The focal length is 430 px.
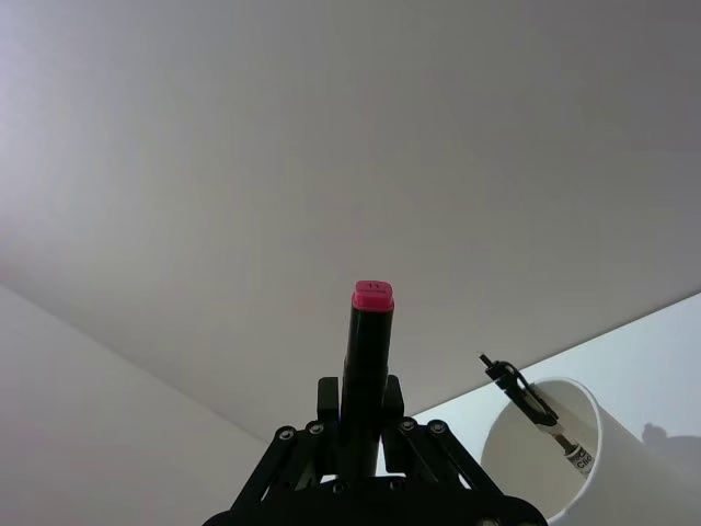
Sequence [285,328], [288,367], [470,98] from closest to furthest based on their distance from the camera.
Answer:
1. [470,98]
2. [285,328]
3. [288,367]

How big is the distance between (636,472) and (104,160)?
533 millimetres

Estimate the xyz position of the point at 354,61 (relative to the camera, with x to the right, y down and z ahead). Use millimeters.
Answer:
(5, -143, 306)

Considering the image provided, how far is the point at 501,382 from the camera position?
0.274 m

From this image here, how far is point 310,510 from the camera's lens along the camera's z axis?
101 millimetres

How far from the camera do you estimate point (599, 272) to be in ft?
1.167

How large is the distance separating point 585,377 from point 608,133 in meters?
0.225

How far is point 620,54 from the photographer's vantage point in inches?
9.84

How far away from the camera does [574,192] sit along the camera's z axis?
317mm

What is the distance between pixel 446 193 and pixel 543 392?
16.8 centimetres

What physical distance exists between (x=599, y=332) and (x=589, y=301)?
0.042 m

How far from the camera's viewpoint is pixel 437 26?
0.272 m

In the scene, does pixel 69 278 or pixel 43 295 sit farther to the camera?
pixel 43 295

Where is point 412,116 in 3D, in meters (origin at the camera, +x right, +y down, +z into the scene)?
(0.048, -0.109, 0.319)

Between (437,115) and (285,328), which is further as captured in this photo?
(285,328)

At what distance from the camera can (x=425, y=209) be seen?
373 mm

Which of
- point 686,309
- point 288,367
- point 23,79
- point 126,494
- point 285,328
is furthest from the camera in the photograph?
point 126,494

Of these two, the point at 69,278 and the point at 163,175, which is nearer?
the point at 163,175

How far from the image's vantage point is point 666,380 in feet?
1.061

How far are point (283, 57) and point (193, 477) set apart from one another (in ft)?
2.501

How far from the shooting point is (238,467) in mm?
832

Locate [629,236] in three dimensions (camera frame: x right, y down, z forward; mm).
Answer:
(215, -21, 326)

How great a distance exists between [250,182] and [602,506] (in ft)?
1.193
